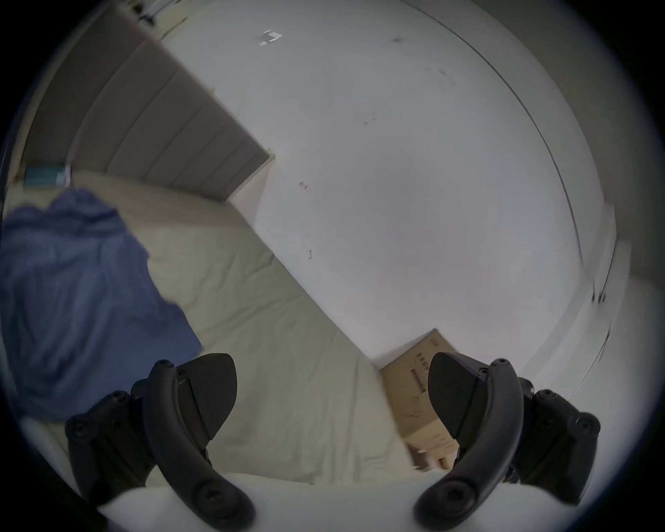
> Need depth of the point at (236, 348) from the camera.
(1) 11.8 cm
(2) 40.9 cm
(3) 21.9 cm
2
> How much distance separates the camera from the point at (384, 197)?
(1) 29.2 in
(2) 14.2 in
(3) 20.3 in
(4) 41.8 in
4
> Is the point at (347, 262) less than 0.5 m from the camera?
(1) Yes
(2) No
2
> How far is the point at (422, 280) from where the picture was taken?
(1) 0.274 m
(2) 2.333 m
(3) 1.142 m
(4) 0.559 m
3
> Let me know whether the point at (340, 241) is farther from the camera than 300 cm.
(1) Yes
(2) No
2
